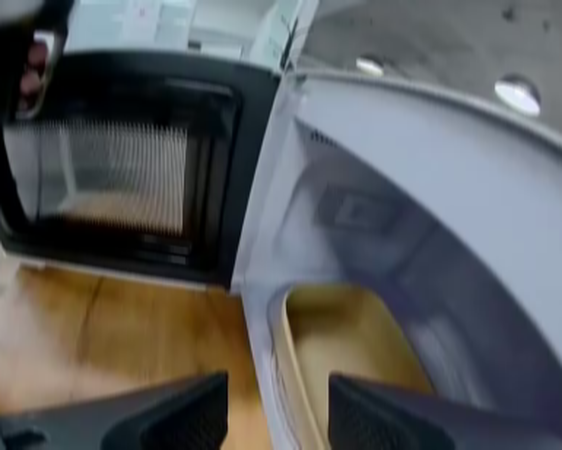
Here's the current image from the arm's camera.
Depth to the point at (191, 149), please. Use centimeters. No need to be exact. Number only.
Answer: 17
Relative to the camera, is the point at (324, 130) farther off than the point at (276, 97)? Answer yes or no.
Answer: no
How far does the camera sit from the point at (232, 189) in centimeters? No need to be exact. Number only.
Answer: 19
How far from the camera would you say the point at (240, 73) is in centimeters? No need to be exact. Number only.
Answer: 14
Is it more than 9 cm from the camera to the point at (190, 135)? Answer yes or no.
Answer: yes
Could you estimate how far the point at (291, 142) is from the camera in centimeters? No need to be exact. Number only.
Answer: 16
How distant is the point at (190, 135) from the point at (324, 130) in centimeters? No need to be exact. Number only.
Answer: 11
